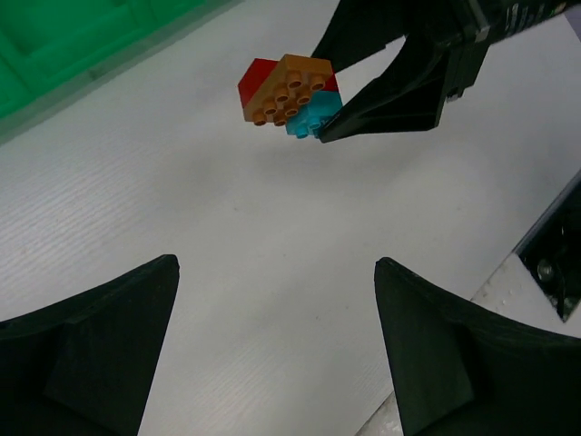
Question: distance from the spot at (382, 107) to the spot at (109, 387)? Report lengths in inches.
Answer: 7.7

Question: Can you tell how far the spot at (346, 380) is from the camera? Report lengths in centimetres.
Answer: 37.0

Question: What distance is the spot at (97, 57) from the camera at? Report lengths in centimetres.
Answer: 30.0

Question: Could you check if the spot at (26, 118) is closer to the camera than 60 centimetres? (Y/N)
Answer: Y

